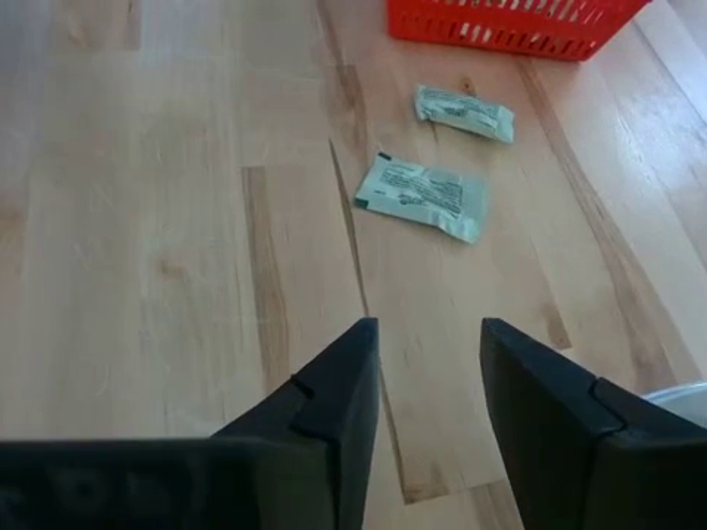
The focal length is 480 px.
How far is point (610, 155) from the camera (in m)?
0.265
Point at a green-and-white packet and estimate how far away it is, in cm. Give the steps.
Location: (413, 192)
Edge pixels: (367, 175), (485, 214)
Size in pixels = sqrt((485 - 367)^2 + (214 - 175)^2) = 124 px
Actual size: about 5.9 cm
Distance = focal length * actual size / size in pixels = 480 * 5.9 / 124 = 22.8 cm
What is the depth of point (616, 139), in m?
0.271
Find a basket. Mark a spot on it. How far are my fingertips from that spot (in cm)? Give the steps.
Where the fingertips would meet: at (441, 344), depth: about 10.9 cm
Basket: at (542, 28), depth: about 26.6 cm
Forward = object depth - fingertip depth = 26.6 - 10.9 = 15.7 cm
Right of the fingertips: about 7.2 cm
Down from the fingertips: about -14.9 cm
Total distance = sqrt(forward^2 + right^2 + down^2) = sqrt(15.7^2 + 7.2^2 + (-14.9)^2) = 22.8 cm
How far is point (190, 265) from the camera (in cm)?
19.9
